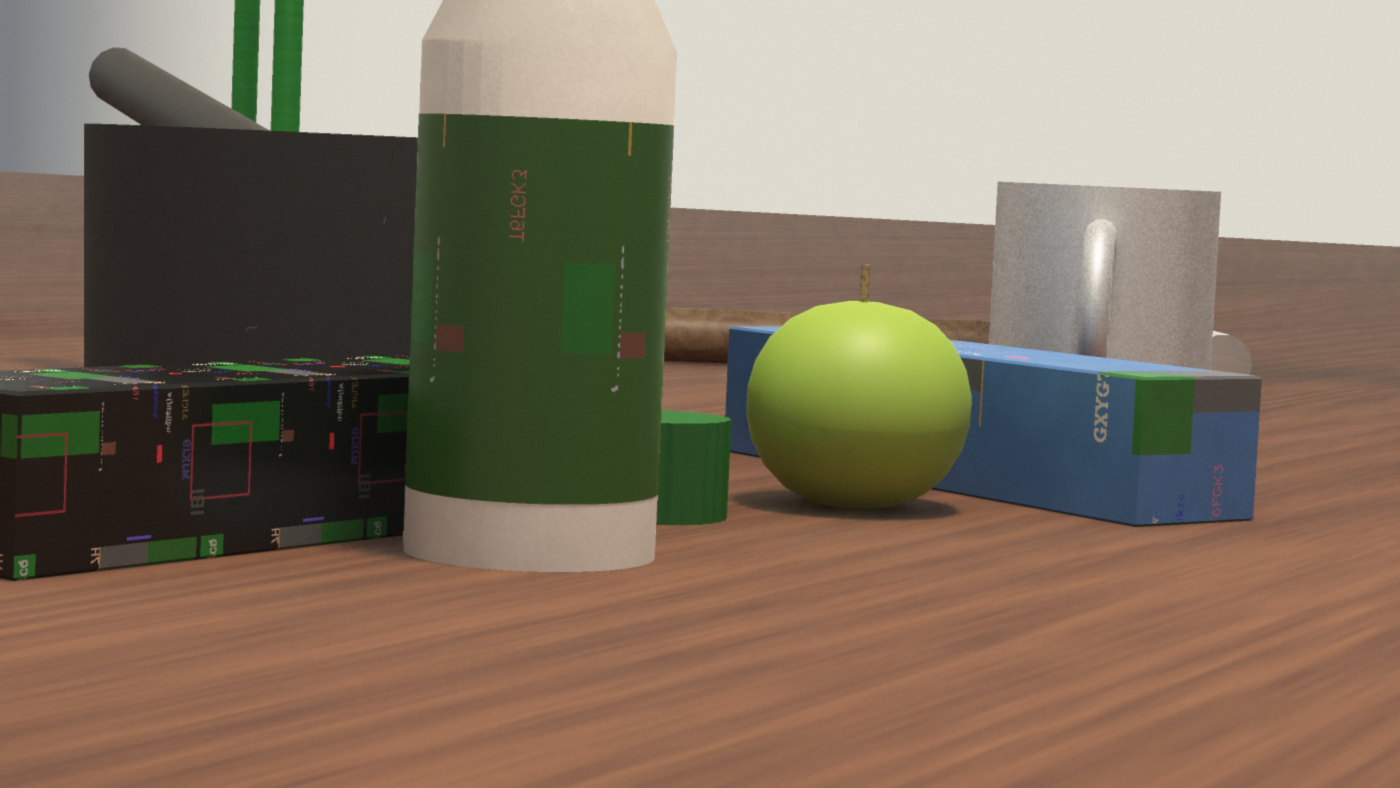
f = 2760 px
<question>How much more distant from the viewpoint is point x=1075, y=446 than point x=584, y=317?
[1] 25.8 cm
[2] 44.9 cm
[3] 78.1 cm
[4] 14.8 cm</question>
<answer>4</answer>
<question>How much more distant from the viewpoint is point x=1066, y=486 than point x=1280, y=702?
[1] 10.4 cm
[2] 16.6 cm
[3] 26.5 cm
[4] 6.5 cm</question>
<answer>3</answer>
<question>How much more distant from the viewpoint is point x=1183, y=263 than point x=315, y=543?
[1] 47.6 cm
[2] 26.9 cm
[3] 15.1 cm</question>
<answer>2</answer>
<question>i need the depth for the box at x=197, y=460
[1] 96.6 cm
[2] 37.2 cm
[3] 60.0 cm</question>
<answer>3</answer>
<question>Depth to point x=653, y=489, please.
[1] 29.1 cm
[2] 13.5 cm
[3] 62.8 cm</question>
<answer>3</answer>
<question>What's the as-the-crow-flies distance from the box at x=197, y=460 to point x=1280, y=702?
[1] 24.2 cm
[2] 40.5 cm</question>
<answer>1</answer>
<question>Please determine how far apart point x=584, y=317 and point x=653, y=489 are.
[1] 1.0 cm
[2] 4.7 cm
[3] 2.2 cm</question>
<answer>2</answer>
